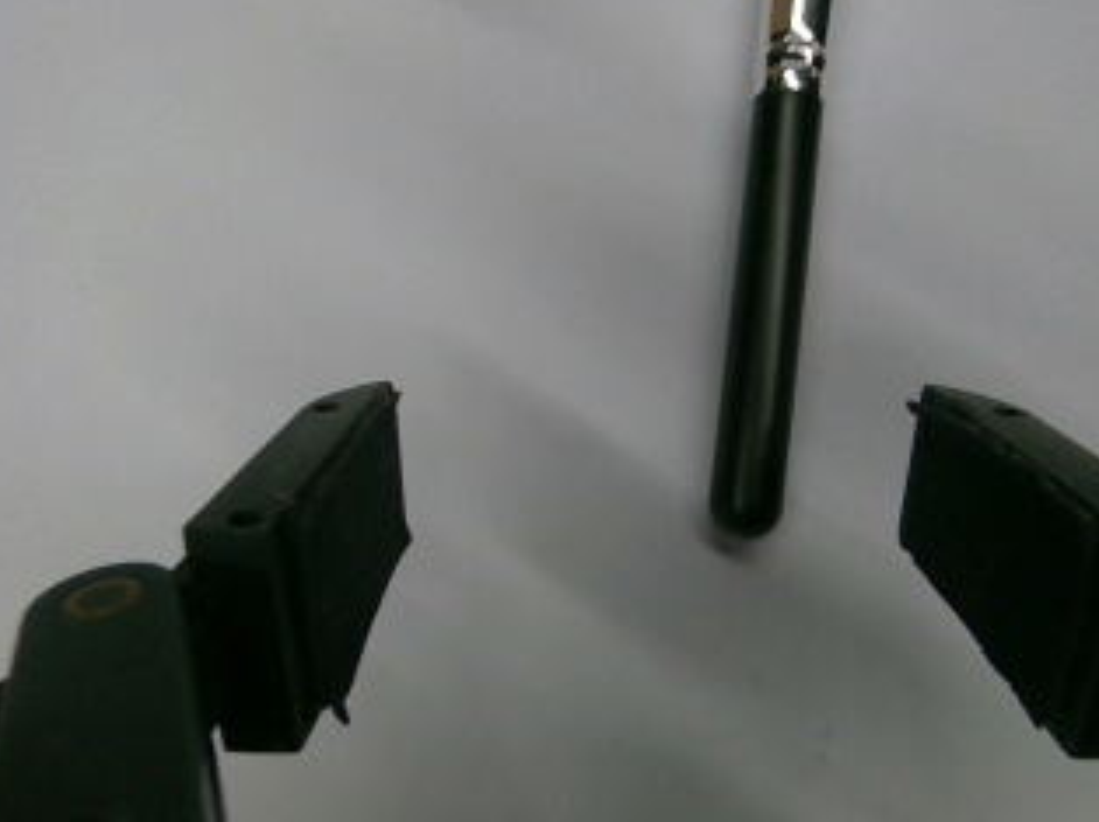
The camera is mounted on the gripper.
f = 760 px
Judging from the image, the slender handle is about 7.5 cm long.
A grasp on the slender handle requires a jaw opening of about 1.1 cm.
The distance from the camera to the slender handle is 12.2 cm.
